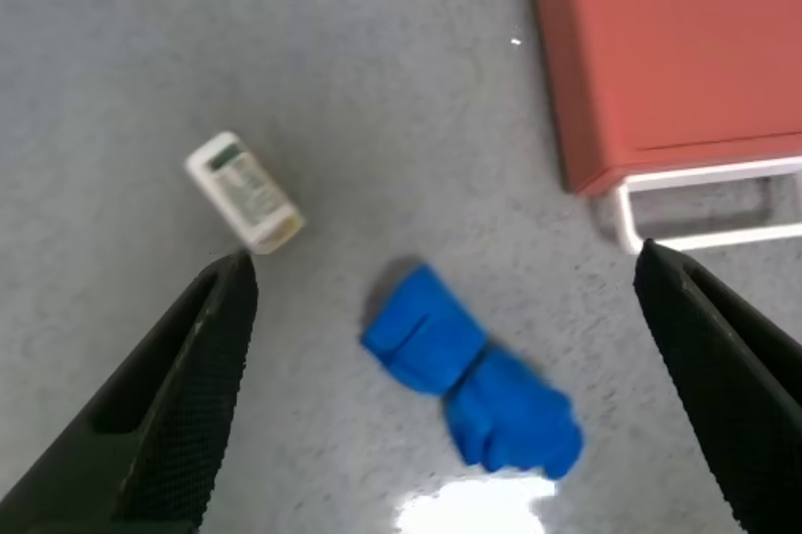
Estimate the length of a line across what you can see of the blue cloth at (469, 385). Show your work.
Real size ≈ 16.6 cm
Endpoints: (384, 306), (565, 474)
Apparent size = √((565 - 384)² + (474 - 306)²) = 247 px
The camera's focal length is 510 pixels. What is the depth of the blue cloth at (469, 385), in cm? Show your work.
Depth = focal length · real size / apparent size = 510 · 16.6 / 247 = 34.3 cm
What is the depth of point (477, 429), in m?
0.349
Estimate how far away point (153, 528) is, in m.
0.059
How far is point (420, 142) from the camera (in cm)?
41.2
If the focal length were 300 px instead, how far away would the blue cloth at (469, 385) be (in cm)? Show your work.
Depth = focal length · real size / apparent size = 300 · 16.6 / 247 = 20.2 cm
